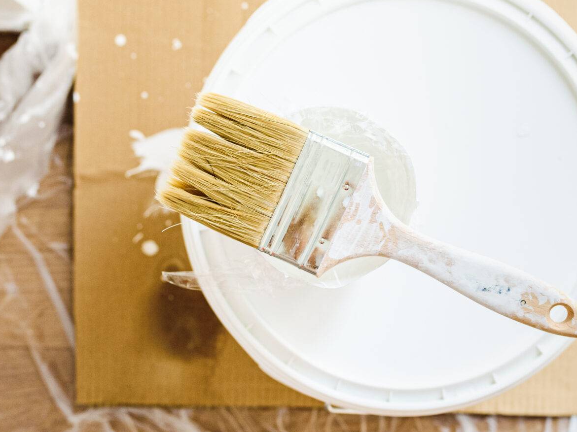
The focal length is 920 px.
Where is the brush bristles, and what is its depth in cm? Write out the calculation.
Location: (233, 167)
Edge pixels: (204, 224), (261, 110)
Size in pixels = √((261 - 204)² + (224 - 110)²) = 127 px
Physical size ≈ 6.6 cm
Depth = focal length · physical size / size in pixels = 920 · 6.6 / 127 = 47.8 cm
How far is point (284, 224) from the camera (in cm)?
46.3
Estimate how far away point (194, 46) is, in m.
0.672
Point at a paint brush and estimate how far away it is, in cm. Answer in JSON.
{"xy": [331, 211], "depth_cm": 46.0}
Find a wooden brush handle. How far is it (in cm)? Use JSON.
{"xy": [489, 284], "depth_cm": 45.6}
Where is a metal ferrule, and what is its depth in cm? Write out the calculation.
Location: (313, 202)
Edge pixels: (286, 260), (342, 144)
Size in pixels = √((342 - 286)² + (260 - 144)²) = 129 px
Physical size ≈ 6.4 cm
Depth = focal length · physical size / size in pixels = 920 · 6.4 / 129 = 45.6 cm
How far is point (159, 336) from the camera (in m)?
0.685
